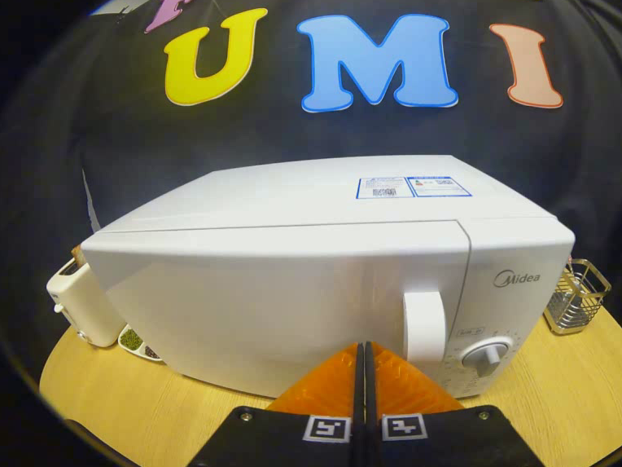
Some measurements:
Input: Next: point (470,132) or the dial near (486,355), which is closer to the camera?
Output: dial near (486,355)
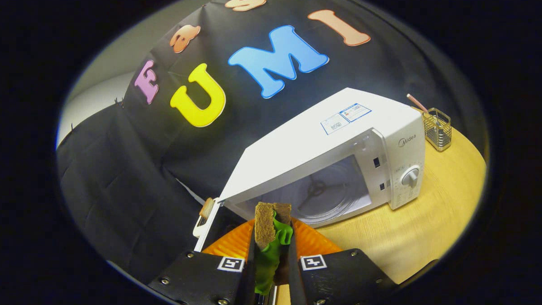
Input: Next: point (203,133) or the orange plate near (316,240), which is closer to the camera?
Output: orange plate near (316,240)
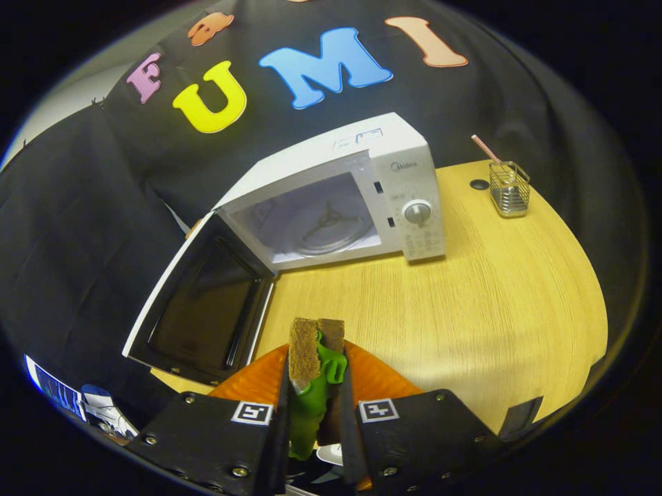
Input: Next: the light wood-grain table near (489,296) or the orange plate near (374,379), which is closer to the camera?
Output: orange plate
